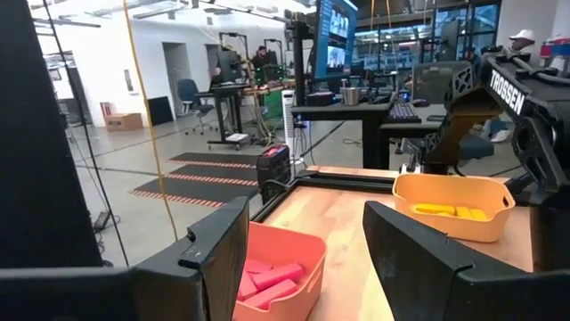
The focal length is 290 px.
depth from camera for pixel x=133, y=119 234.4 inches
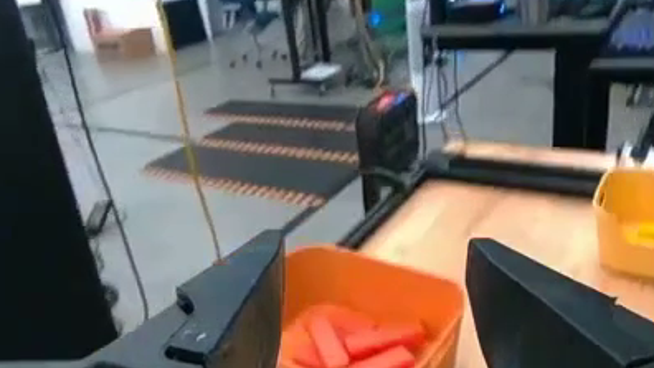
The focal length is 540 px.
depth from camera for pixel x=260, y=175 125.3 inches
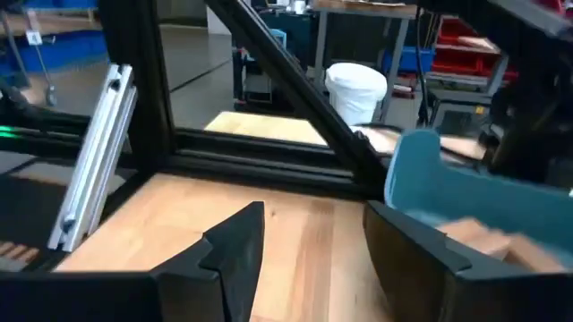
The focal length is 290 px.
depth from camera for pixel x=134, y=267 7.5 inches
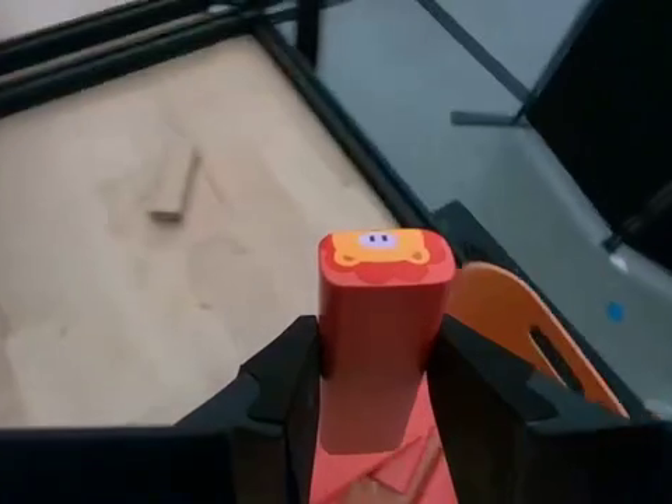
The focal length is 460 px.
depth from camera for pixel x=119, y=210 14.5 inches
